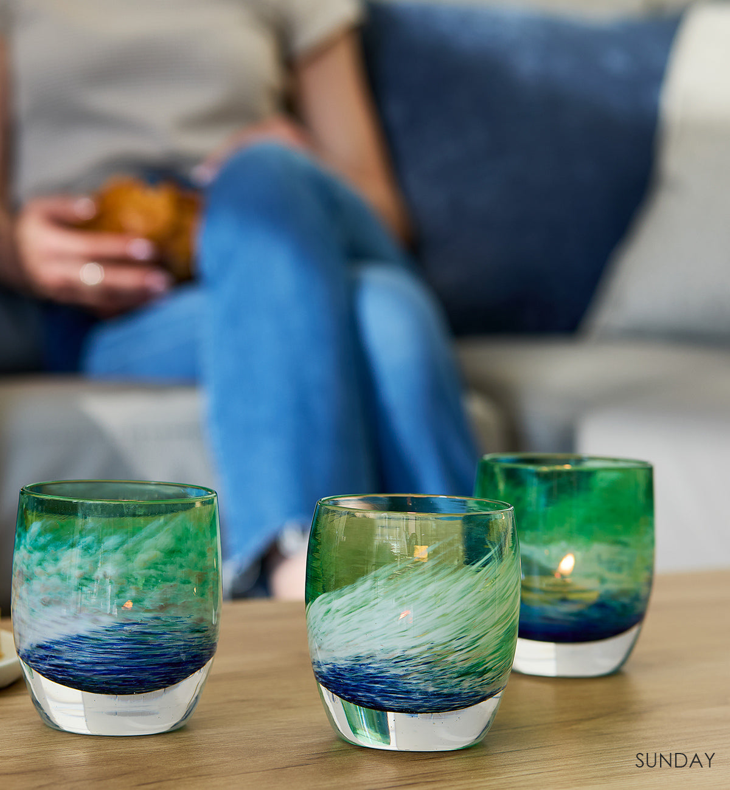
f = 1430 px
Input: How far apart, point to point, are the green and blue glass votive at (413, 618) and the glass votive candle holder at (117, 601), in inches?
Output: 4.3 inches
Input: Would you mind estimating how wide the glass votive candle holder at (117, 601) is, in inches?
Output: 3.0 inches
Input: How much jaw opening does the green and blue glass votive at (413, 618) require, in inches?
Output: 3.1 inches
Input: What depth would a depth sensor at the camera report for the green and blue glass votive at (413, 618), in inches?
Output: 20.7 inches
